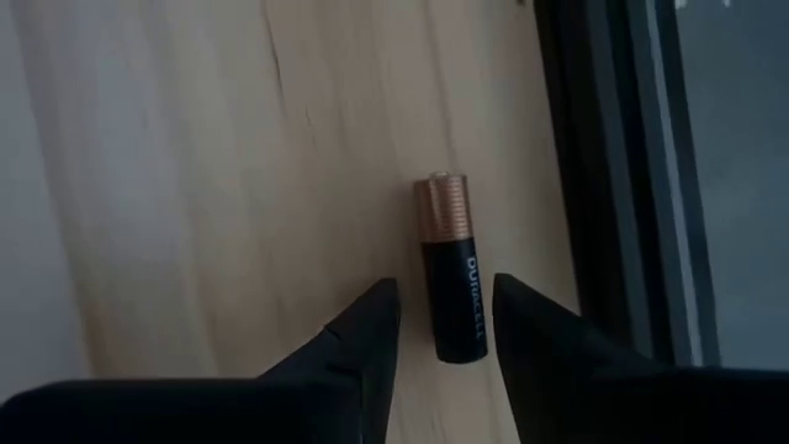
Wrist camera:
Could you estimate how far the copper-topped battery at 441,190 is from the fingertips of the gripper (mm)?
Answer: Approximately 29 mm.
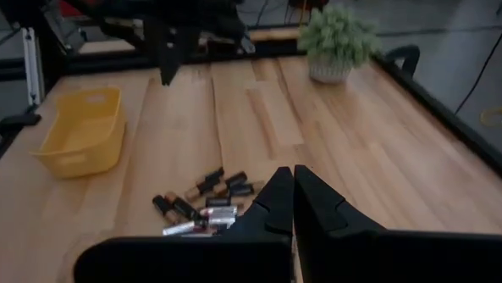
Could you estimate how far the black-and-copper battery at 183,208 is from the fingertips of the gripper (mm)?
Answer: Approximately 264 mm.
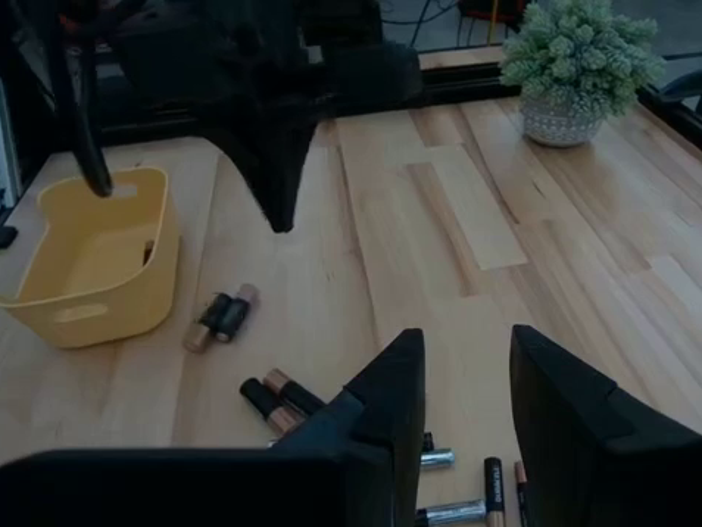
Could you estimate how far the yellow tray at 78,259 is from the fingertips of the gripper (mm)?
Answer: Approximately 423 mm.
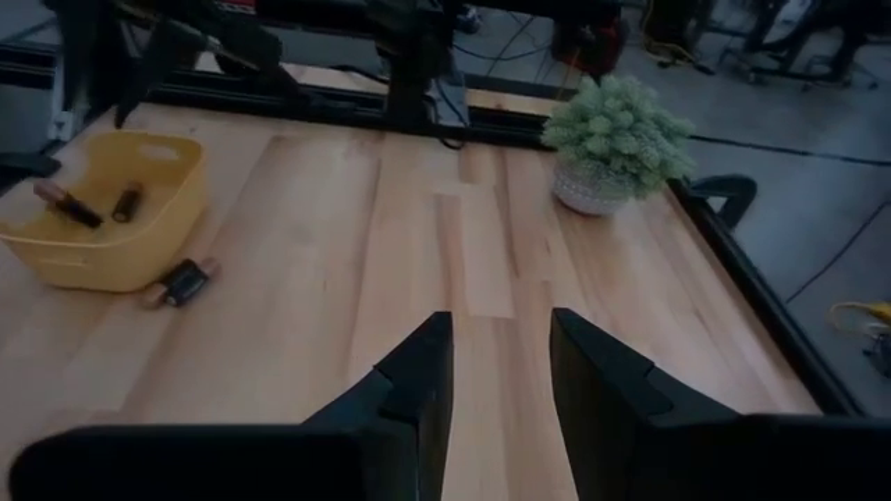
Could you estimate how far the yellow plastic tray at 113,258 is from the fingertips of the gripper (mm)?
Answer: Approximately 325 mm.
